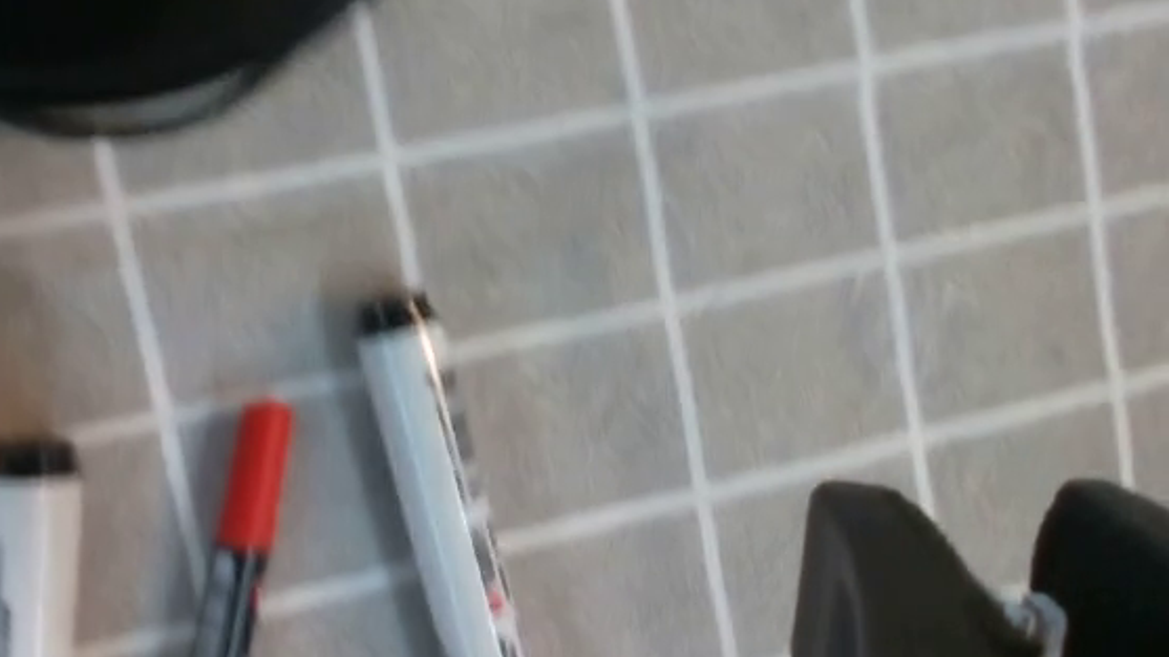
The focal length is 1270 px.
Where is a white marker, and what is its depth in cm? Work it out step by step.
Location: (401, 345)
Endpoints: (417, 565), (495, 545)
Apparent span = √((495 - 417)² + (565 - 545)²) = 81 px
Real span ≈ 1.4 cm
Depth = focal length × real span / apparent span = 1270 × 1.4 / 81 = 22.0 cm
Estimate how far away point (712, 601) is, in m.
0.25
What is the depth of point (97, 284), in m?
0.22
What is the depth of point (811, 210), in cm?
24.9
